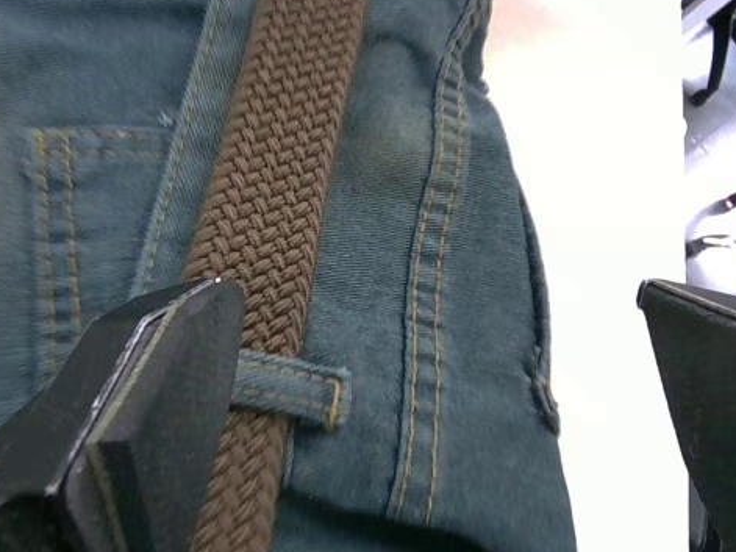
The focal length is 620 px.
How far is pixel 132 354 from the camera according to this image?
6.9cm

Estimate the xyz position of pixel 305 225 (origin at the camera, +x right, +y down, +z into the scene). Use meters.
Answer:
(-0.017, -0.014, 0.175)

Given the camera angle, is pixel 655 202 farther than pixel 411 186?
Yes

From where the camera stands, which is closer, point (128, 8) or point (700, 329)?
point (700, 329)

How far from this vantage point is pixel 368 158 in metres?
0.211

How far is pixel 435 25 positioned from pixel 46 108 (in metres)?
0.148

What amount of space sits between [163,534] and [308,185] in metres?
0.127

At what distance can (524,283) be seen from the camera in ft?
0.702

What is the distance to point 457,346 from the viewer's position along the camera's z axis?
0.627ft

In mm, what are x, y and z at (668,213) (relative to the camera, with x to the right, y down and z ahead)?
(156, -33, 312)

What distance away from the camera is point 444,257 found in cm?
20.6

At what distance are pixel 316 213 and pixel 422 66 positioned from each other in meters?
0.095

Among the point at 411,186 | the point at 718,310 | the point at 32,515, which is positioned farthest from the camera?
the point at 411,186

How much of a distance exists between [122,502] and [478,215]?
0.177 m

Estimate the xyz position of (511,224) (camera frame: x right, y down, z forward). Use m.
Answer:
(0.053, -0.019, 0.224)

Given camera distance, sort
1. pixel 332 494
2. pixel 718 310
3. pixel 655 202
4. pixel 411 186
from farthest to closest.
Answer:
pixel 655 202 > pixel 411 186 > pixel 332 494 > pixel 718 310

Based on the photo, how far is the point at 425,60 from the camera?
0.241 m

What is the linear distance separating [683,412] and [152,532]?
0.234ft

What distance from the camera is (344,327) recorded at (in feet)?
0.585

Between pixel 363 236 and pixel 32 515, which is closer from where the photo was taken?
pixel 32 515

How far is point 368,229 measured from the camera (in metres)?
0.199

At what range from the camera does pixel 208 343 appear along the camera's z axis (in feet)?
0.280

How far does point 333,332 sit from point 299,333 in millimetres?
17
